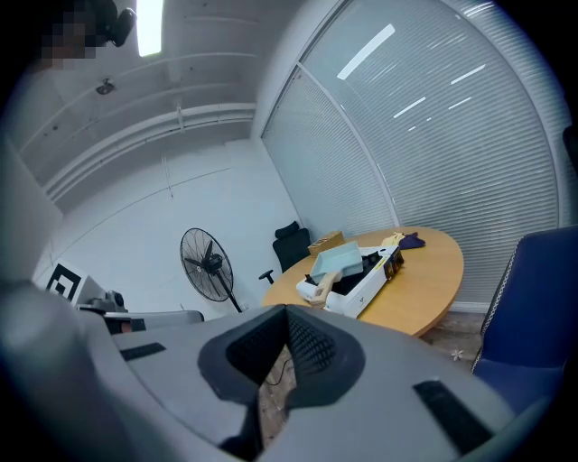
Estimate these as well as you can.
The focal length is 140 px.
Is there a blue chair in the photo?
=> Yes, there is a blue chair on the right side.
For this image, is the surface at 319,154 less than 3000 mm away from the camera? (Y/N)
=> Y
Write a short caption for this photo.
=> Gripper's view of a room with blinds
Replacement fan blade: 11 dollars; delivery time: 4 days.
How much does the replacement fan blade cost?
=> 11 dollars
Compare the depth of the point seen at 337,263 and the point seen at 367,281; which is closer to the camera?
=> The point seen at 367,281
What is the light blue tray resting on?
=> The light blue tray is on top of the white box on the table.
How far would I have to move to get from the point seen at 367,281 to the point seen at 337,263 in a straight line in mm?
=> 143 mm
